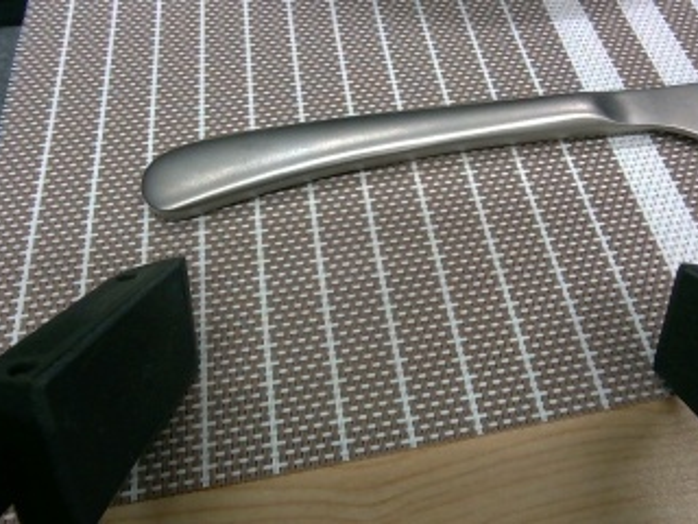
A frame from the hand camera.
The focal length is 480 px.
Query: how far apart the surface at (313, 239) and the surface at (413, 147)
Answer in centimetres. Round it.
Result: 3 cm
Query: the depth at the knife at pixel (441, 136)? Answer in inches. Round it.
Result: 4 in
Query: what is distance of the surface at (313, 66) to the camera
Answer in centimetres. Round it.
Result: 13 cm
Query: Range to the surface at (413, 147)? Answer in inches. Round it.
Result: 4 in
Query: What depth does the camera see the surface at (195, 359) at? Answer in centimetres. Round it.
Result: 9 cm
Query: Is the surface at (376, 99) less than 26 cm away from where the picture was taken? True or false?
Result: true
